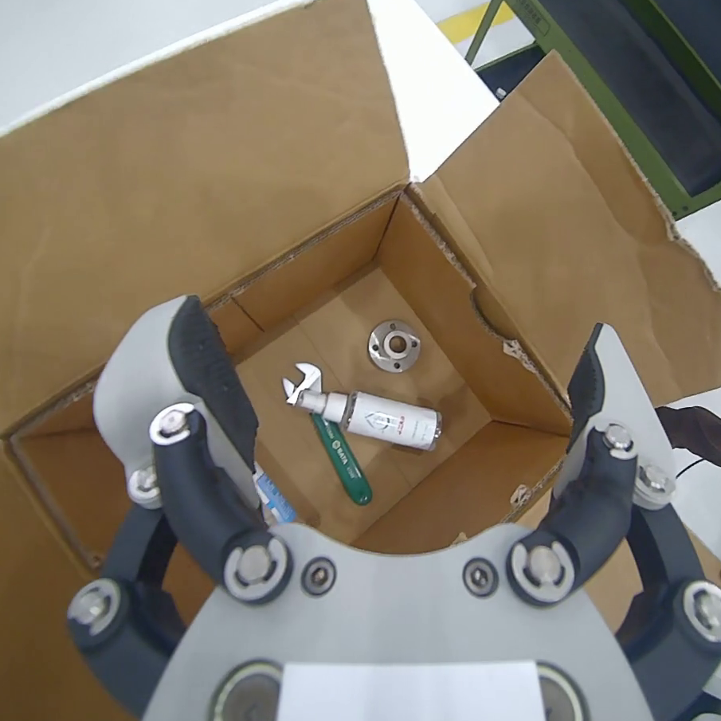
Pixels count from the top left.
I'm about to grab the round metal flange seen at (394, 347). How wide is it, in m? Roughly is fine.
0.05 m

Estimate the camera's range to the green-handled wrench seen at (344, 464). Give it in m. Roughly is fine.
0.31 m

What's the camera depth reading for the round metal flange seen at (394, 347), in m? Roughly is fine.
0.34 m

